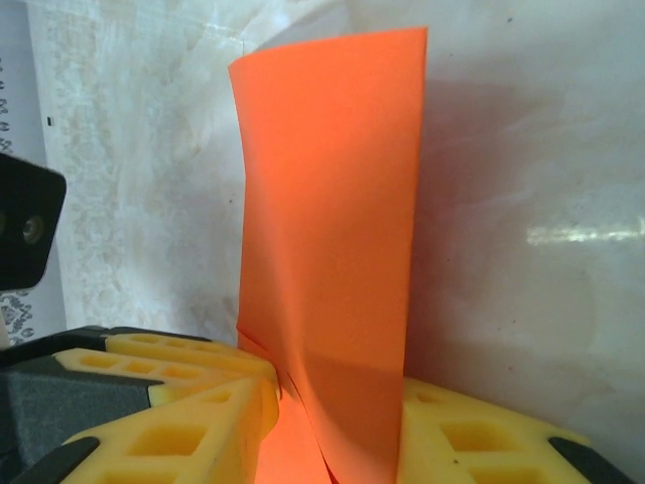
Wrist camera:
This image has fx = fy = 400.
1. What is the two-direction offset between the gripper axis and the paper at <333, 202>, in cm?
Jog 0.2cm right and 4.4cm up.
